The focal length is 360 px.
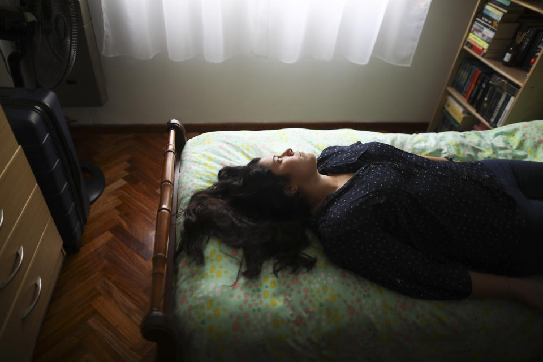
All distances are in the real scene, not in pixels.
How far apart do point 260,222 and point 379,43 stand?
5.24ft

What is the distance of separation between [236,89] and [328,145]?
0.99m

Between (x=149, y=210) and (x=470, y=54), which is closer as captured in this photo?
(x=149, y=210)

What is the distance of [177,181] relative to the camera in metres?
1.45

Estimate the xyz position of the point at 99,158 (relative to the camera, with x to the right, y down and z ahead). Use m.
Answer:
(-1.07, -0.14, 2.23)

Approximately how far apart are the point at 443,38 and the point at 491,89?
53 centimetres

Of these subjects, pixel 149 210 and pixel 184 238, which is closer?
pixel 184 238

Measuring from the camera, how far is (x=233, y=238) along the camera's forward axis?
3.82 feet

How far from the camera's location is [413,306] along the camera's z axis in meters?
1.06

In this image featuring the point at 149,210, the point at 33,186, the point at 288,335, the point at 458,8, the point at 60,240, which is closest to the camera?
the point at 288,335

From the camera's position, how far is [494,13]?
6.42 ft

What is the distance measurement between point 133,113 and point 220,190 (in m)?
1.43

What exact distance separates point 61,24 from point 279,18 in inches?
43.1

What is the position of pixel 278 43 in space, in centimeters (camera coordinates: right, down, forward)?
(4, -81, 210)

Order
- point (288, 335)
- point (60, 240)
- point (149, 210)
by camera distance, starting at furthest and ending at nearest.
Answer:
point (149, 210)
point (60, 240)
point (288, 335)

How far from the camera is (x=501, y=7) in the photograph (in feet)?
6.33

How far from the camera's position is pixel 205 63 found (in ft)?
7.42

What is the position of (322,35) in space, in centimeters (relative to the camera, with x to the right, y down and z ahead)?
(30, -86, 212)

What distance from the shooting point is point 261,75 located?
235cm

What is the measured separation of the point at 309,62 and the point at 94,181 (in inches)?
59.2

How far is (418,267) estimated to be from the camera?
1.06 metres

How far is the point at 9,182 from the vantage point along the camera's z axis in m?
1.12
